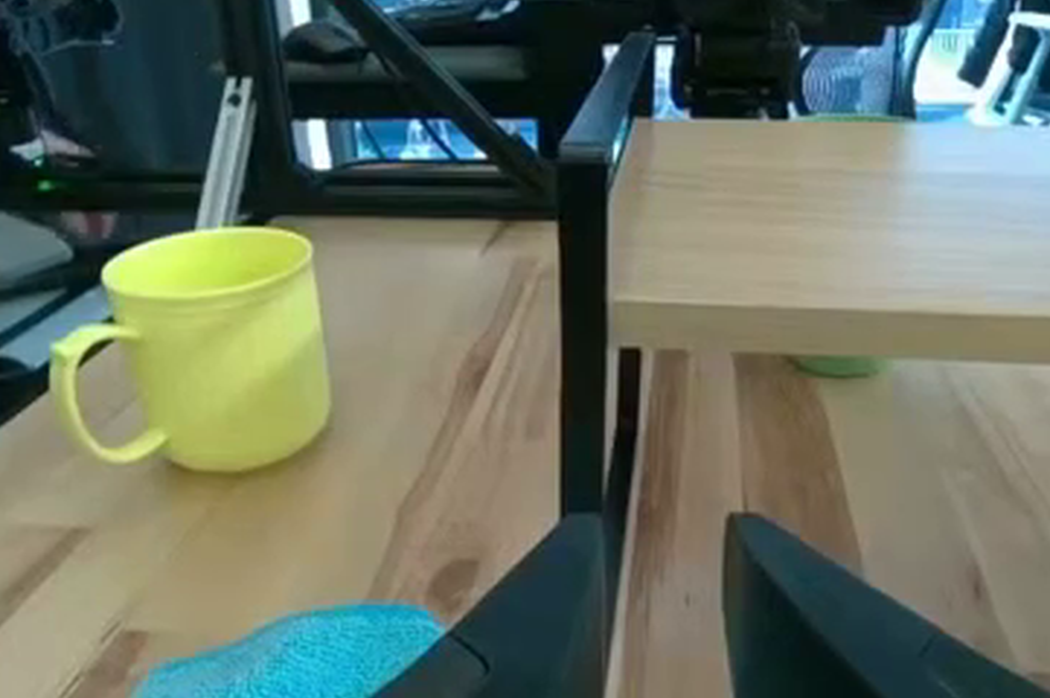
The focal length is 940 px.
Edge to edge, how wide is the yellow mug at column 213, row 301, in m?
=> About 0.104 m across.
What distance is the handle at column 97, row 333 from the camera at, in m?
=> That's 0.366 m.
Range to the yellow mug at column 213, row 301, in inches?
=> Roughly 14.5 in from the viewpoint.
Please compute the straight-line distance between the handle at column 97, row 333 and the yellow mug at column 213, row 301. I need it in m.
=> Roughly 0.047 m.
